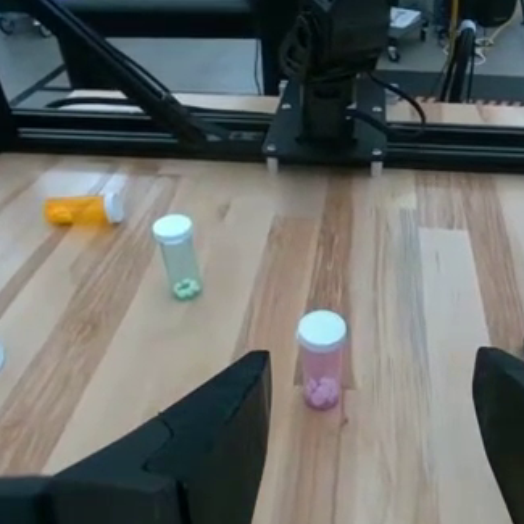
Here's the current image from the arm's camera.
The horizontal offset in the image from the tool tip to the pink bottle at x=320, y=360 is 0.6 inches to the left.
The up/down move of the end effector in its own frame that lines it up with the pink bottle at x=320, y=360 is 3.4 inches down.
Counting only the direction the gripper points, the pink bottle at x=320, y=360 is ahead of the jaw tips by 6.3 inches.
